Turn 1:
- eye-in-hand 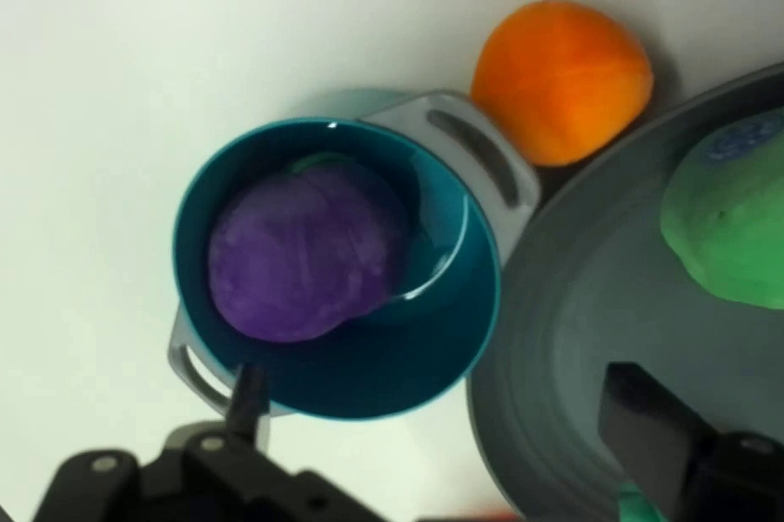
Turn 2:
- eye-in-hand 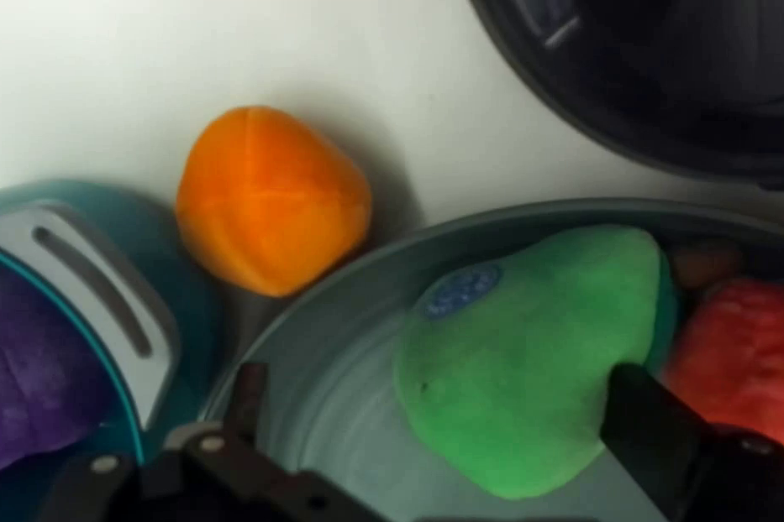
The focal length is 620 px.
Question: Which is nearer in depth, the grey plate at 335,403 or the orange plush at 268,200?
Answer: The orange plush

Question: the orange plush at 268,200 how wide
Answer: Approximately 5.3 cm

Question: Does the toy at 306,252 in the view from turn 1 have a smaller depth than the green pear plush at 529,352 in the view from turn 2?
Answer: No

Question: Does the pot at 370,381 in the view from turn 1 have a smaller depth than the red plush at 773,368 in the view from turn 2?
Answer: No

